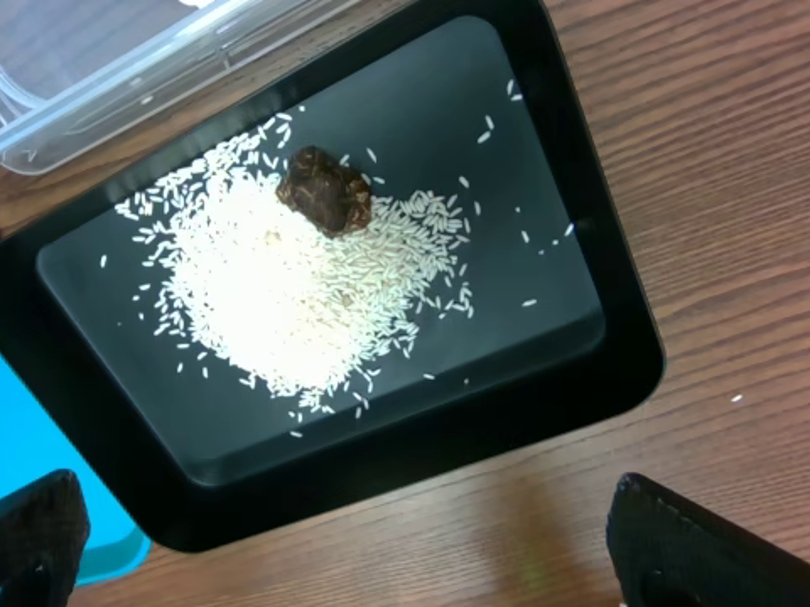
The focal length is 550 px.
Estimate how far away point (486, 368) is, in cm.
28.0
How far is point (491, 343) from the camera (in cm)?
27.3
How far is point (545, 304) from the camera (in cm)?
26.3
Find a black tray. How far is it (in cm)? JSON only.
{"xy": [211, 478], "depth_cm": 32.5}
